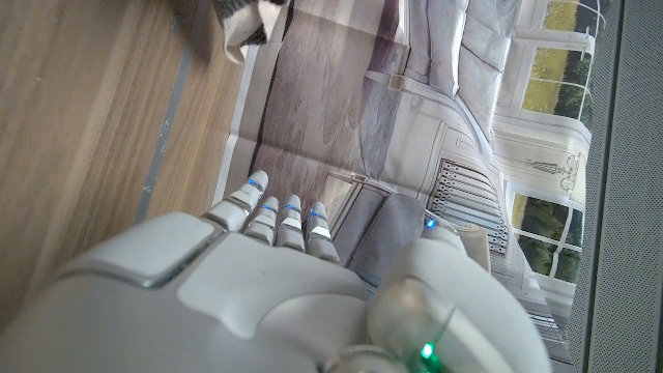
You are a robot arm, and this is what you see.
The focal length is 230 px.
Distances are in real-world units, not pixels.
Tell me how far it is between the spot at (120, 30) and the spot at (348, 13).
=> 38.8cm
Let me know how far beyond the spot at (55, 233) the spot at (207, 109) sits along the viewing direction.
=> 17.2cm
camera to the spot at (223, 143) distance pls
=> 41.6cm
